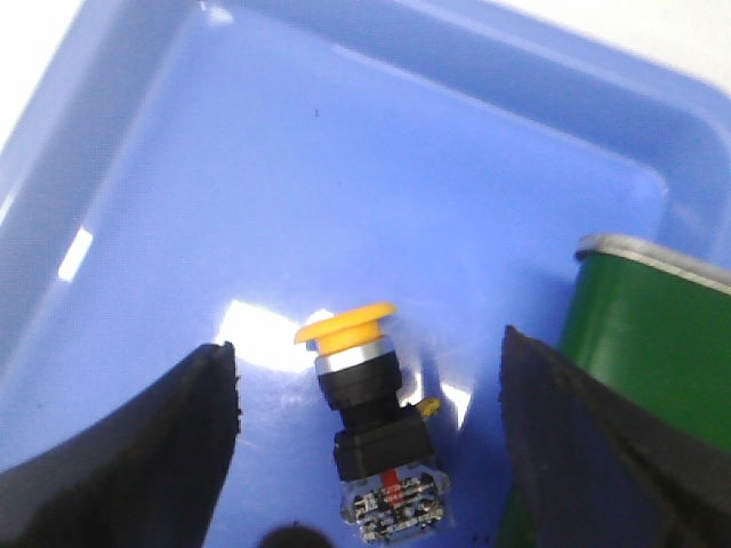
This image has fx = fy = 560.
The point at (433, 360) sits 8.7in from the camera.
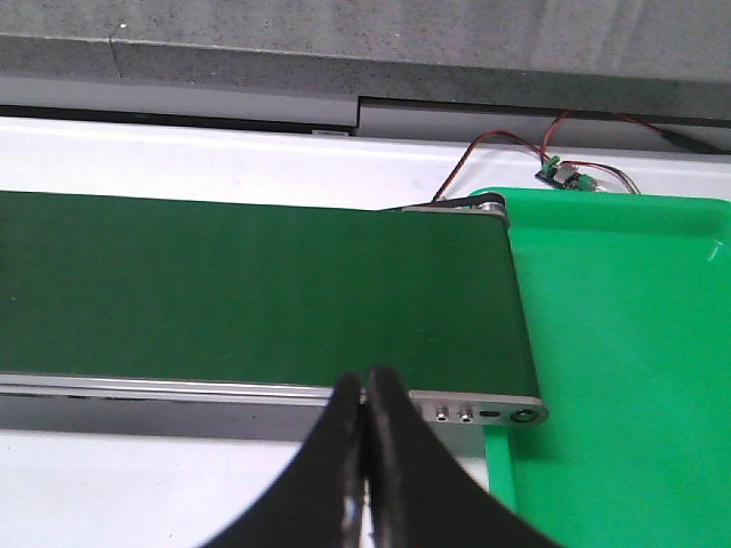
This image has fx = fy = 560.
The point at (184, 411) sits 13.2in from the camera.
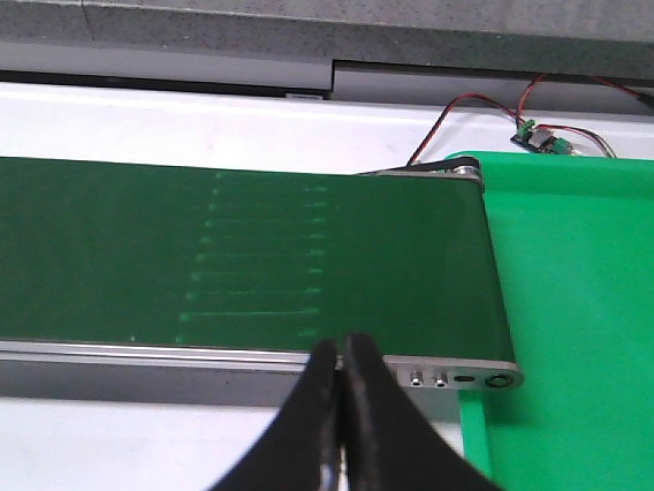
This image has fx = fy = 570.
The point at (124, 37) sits 20.5in from the camera.
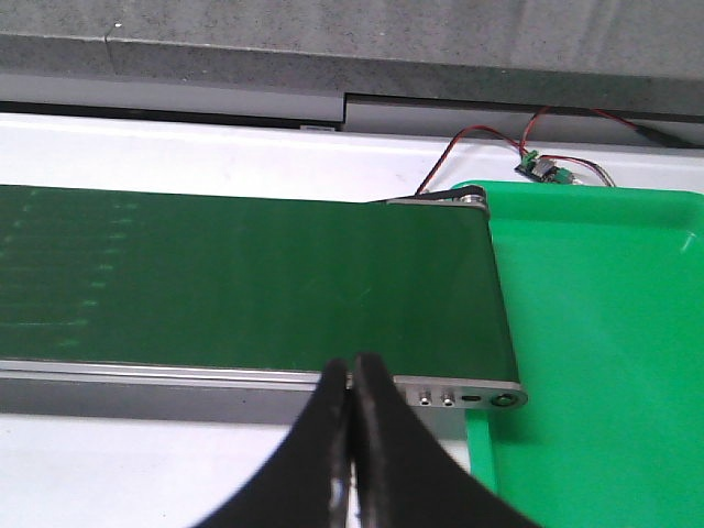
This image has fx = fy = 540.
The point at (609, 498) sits 13.2in from the camera.
